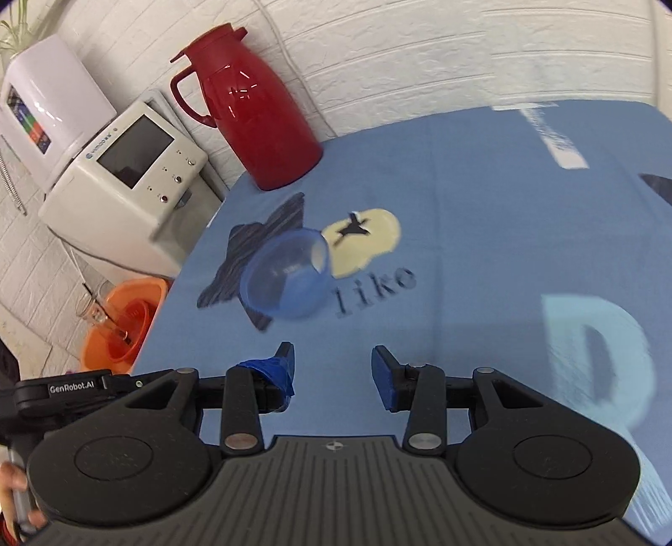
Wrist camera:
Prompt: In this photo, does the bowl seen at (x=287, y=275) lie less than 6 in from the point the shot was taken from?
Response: no

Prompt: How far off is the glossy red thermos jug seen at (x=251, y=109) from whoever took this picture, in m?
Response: 0.430 m

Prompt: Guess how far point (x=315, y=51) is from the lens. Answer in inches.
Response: 16.8 in

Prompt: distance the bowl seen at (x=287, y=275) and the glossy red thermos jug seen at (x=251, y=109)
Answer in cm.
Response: 27.8 cm

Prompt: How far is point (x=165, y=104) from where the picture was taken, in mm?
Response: 528 mm

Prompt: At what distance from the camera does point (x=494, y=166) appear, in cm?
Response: 33.6 cm

